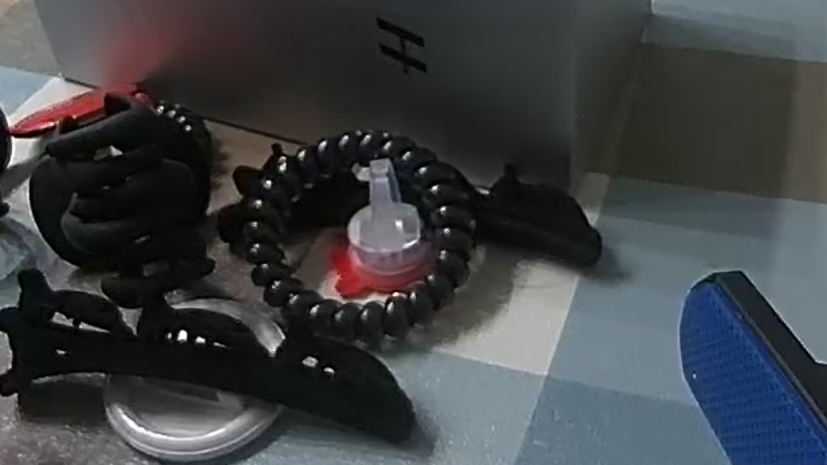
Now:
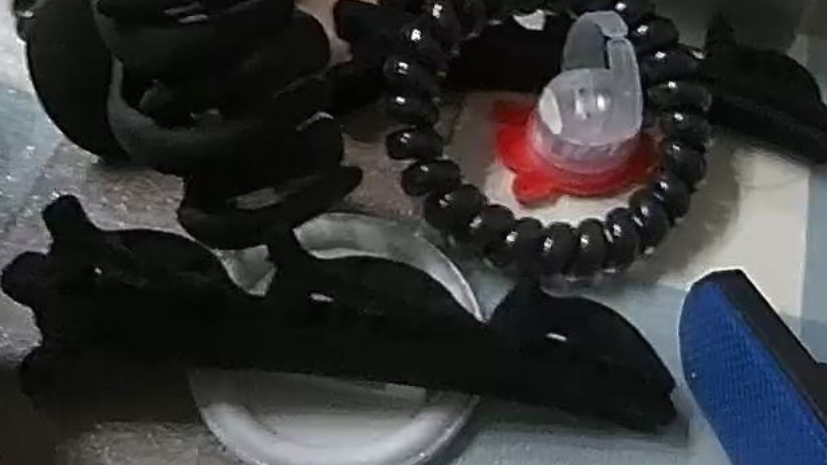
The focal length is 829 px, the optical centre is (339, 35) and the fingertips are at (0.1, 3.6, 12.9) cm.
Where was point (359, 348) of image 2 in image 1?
[188, 359]
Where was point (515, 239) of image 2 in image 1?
[317, 311]
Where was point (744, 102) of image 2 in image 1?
[513, 223]
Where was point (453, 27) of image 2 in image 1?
[293, 179]
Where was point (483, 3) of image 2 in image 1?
[314, 162]
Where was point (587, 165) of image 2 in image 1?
[383, 268]
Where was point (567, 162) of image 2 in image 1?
[369, 266]
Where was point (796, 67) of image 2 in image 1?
[563, 197]
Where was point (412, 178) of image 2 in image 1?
[258, 274]
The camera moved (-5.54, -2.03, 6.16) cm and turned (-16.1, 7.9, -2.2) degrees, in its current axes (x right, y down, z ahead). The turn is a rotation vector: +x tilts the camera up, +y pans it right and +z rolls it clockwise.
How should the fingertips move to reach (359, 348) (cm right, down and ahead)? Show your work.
Match in image 1: (188, 359)
Lens distortion: large, but it has little effect on this depth
Without the rotation = (188, 359) rotated by (16.1, -7.9, 2.2) degrees = (72, 110)
Shift in x = 72 - 359 = -287 px
Pixels from centre = 72 - 339 = -267 px
Depth = (focal length * move right - pixels from centre * move ahead) / shift = (829 * (-5.54) - (-267) * 6.16) / (-287) = (-4592.66 - (-1644.72)) / (-287) = -2947.94 / (-287) = 10.3 cm
Right of the camera: about 0.3 cm
Down from the camera: about 4.1 cm
From the fingertips = (right, down, depth) - fingertips = (0.3, 4.1, 10.3) - (0.1, 3.6, 12.9) = (0.2, 0.5, -2.6) cm
Would the fingertips close on that exact spot? maybe
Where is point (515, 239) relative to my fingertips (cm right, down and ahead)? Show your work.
Match in image 1: (317, 311)
Lens distortion: small
Without the rotation = (317, 311) rotated by (16.1, -7.9, 2.2) degrees = (199, 67)
Shift in x = 199 - 515 = -316 px
Pixels from centre = 199 - 339 = -140 px
Depth = (focal length * move right - pixels from centre * move ahead) / shift = (829 * (-5.54) - (-140) * 6.16) / (-316) = (-4592.66 - (-862.4)) / (-316) = -3730.26 / (-316) = 11.8 cm
Right of the camera = (x - centre x) * depth / focal length = (515 - 339) * 11.8 / 829 = 2.5 cm
Down from the camera = (y - centre y) * depth / focal length = (239 - 35) * 11.8 / 829 = 2.9 cm
From the fingertips = (right, down, depth) - fingertips = (2.5, 2.9, 11.8) - (0.1, 3.6, 12.9) = (2.4, -0.7, -1.1) cm
Would the fingertips close on that exact spot? maybe
